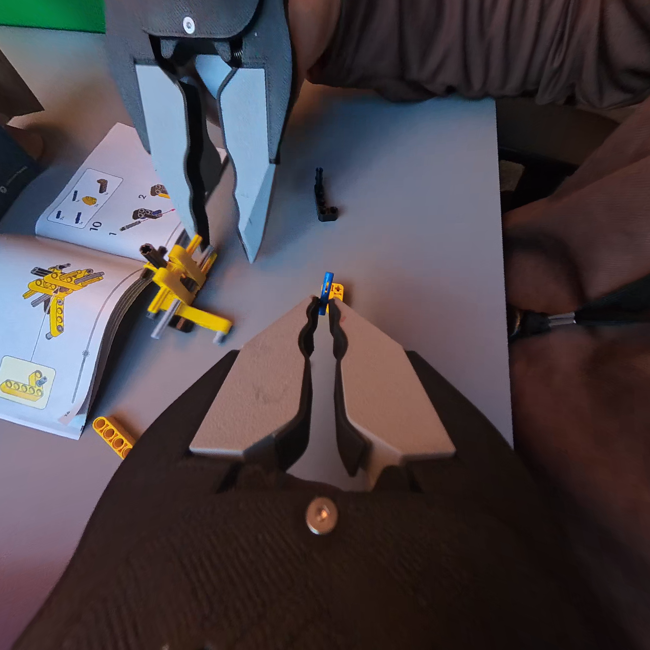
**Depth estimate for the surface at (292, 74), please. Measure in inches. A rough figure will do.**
about 5in

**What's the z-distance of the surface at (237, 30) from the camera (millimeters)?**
about 127mm

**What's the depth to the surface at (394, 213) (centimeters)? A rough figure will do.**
about 22cm

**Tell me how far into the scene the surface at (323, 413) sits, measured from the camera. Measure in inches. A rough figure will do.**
about 7in

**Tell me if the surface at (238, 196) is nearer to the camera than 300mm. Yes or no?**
yes

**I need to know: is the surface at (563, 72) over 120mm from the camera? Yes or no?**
yes

